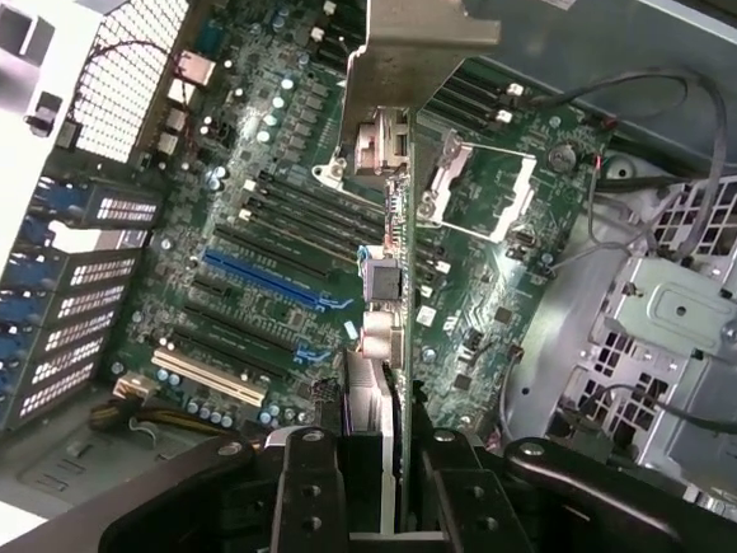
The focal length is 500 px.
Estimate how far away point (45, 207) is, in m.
0.252
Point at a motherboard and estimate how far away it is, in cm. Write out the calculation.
Location: (242, 327)
Opposite edges: (164, 167), (536, 308)
Apparent size = √((536 − 164)² + (308 − 167)²) = 398 px
Actual size ≈ 29.6 cm
Distance = focal length × actual size / apparent size = 500 × 29.6 / 398 = 37.2 cm
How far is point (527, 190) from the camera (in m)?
0.317
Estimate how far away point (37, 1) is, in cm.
37.9
